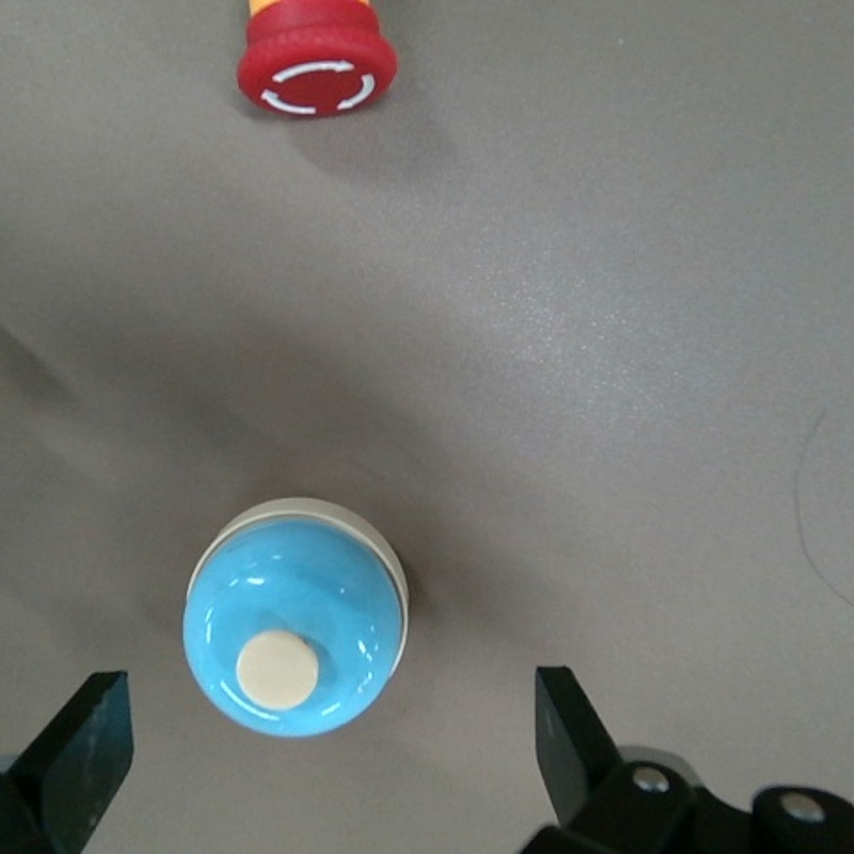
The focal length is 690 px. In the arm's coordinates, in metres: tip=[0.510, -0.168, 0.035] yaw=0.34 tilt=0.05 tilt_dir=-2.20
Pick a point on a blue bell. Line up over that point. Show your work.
Blue bell: at (287, 616)
Where the gripper would land: (334, 670)
Gap right in the picture ≈ -0.011 m
Gap up in the picture ≈ 0.013 m
Picture right, in the arm's axes = (cos(yaw), sin(yaw)) = (cos(0.34), sin(0.34)) = (0.943, 0.333)
Picture up, in the arm's axes = (-sin(yaw), cos(yaw)) = (-0.333, 0.943)
Move = gap right · picture right + gap up · picture up = -0.011 · (0.943, 0.333) + 0.013 · (-0.333, 0.943) = (-0.015, 0.009) m
Target = tip + move = (0.510, -0.168) + (-0.015, 0.009) = (0.495, -0.159) m
Length of the move = √((-0.015)² + 0.009²) = 0.017 m
Lined up before moving (within 0.02 m)? 0.017 < 0.02, so yes
